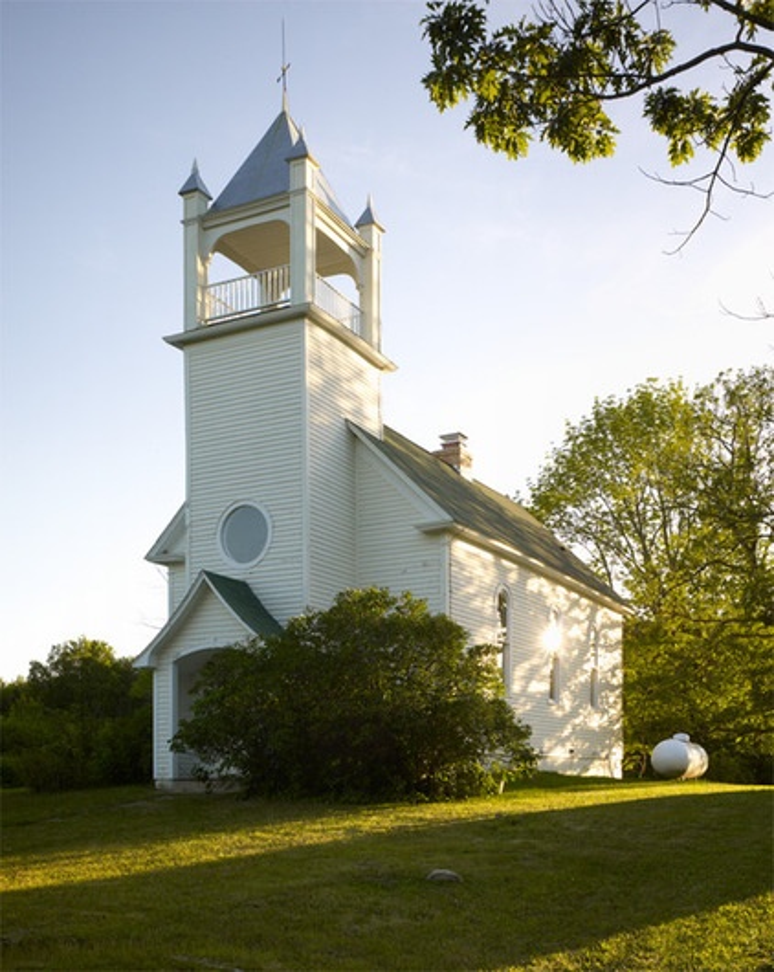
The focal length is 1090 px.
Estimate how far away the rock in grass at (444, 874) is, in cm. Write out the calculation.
Edge pixels: (427, 874), (460, 876)
Physical size ≈ 31.8 cm
Size in the image = √((460 − 427)² + (876 − 874)²) = 33 px
Distance = focal length × physical size / size in the image = 1090 × 31.8 / 33 = 1050.4 cm
